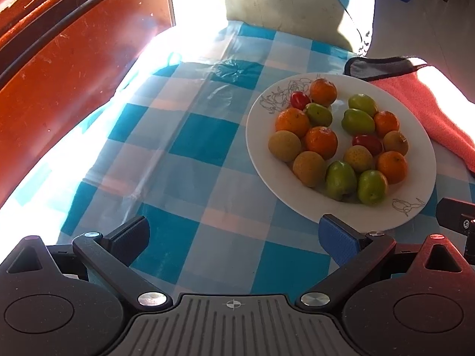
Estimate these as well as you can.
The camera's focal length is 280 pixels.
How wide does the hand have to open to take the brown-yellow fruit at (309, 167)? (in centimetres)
2.7 centimetres
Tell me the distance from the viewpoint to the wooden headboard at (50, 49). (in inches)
8.6 inches
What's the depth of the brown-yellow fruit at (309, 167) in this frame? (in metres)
0.225 metres
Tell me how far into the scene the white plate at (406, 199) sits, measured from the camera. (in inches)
8.5 inches
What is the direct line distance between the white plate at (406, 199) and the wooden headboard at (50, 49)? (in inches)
14.5 inches
